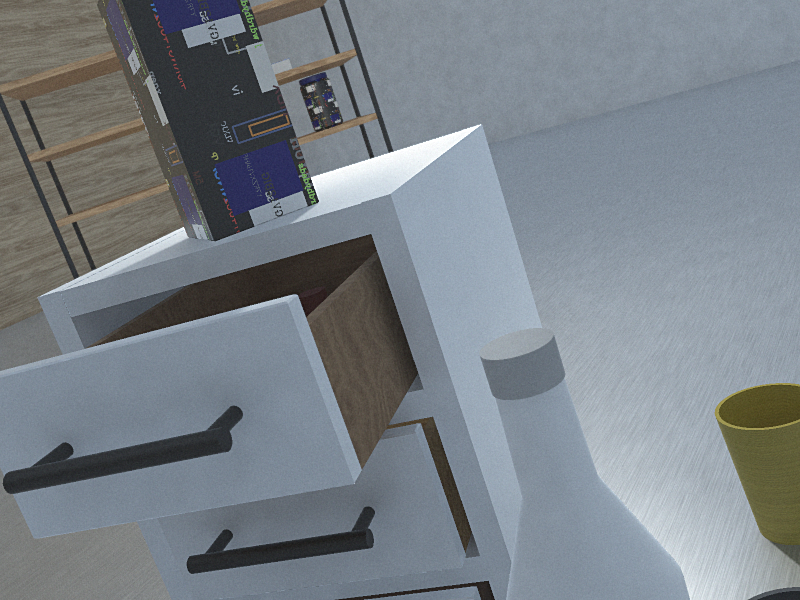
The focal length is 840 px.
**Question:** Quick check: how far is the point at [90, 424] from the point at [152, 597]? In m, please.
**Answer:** 0.53 m

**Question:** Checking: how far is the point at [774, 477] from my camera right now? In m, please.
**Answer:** 0.61 m

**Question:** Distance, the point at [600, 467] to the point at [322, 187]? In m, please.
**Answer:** 0.41 m

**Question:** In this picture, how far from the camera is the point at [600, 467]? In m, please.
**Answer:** 0.83 m

